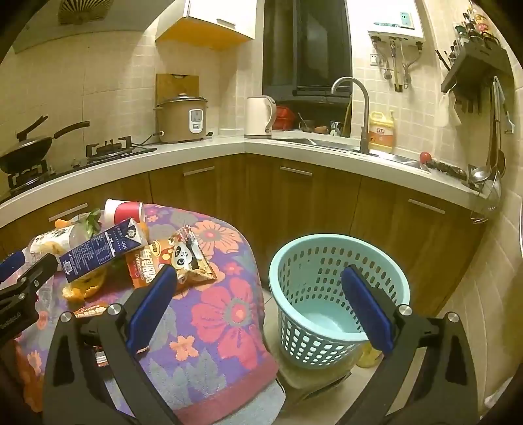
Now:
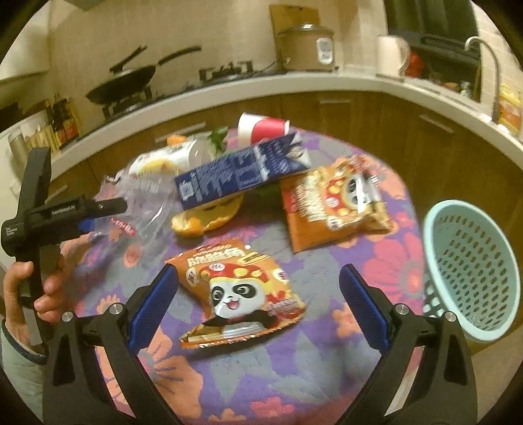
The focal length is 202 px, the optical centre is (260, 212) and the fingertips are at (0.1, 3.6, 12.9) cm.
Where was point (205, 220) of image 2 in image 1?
[83, 289]
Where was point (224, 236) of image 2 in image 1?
[98, 300]
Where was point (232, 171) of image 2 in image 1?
[93, 251]
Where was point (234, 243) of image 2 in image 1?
[101, 304]
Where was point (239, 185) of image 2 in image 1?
[99, 261]
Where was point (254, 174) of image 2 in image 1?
[107, 253]
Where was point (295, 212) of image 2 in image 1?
[138, 277]
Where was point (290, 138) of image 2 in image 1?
[127, 222]
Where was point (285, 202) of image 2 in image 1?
[130, 271]
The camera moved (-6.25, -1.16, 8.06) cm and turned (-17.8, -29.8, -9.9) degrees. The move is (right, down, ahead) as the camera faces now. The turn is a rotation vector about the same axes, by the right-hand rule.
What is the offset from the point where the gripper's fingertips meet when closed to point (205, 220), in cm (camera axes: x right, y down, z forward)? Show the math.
Same point in image 1: (83, 289)
Lens distortion: too large to triangulate
Depth ≈ 20.2 cm
Right of the camera ≈ -5.7 cm
Down from the camera ≈ 0.8 cm
From the fingertips = (right, down, depth) − fingertips = (-5.7, 0.8, 20.2) − (0.1, 3.6, 12.9) = (-5.8, -2.8, 7.3) cm
Between the fingers? no
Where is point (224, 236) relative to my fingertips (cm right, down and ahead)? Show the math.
Same point in image 1: (98, 300)
Lens distortion: too large to triangulate
Depth ≈ 20.7 cm
Right of the camera = (x − centre x) × depth / focal length = (224 − 260) × 20.7 / 202 = -3.7 cm
Down from the camera = (y − centre y) × depth / focal length = (236 − 212) × 20.7 / 202 = 2.5 cm
From the fingertips = (right, down, depth) − fingertips = (-3.7, 2.5, 20.7) − (0.1, 3.6, 12.9) = (-3.8, -1.1, 7.8) cm
Between the fingers? no
